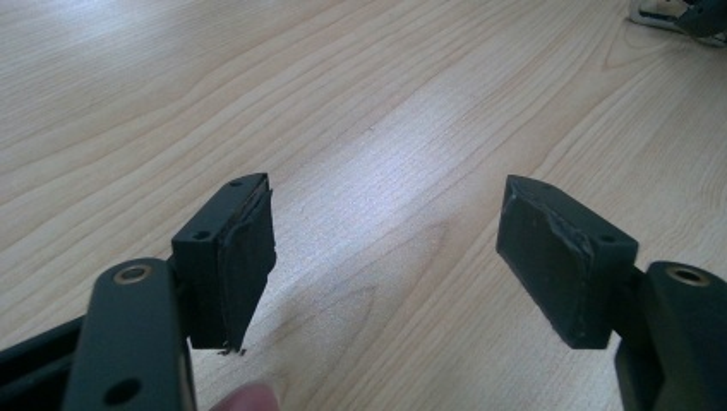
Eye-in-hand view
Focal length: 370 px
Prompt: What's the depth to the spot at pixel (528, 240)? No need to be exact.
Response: 4 in

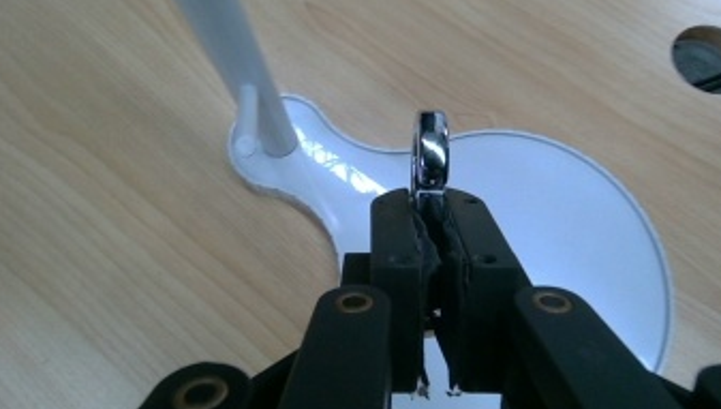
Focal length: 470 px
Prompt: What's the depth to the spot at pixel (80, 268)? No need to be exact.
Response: 10 in

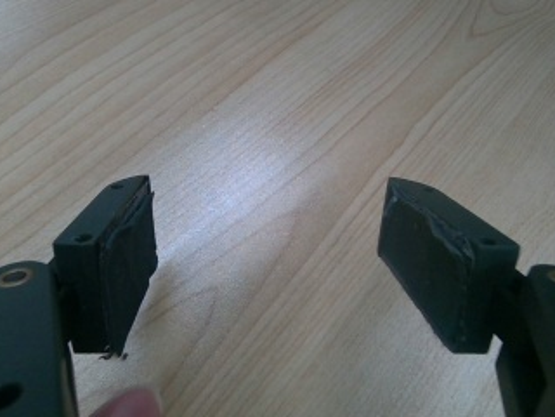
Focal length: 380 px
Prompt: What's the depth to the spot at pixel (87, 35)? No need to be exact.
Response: 6 in

